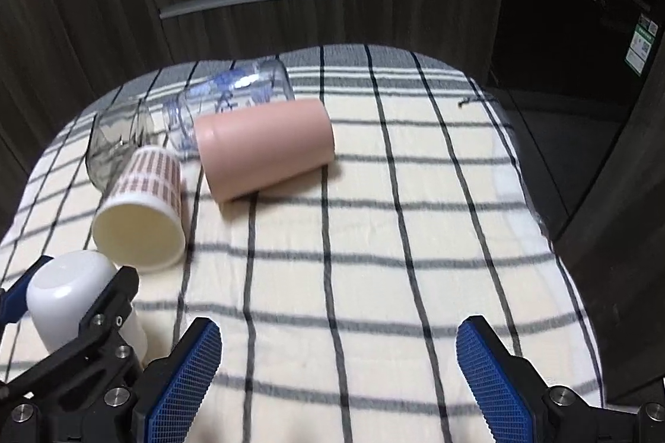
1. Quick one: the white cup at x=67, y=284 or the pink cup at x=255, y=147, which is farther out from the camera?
The pink cup, by depth.
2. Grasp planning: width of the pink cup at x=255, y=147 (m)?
The pink cup at x=255, y=147: about 0.063 m.
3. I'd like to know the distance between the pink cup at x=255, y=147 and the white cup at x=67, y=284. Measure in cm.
Best guess: 16.5 cm.
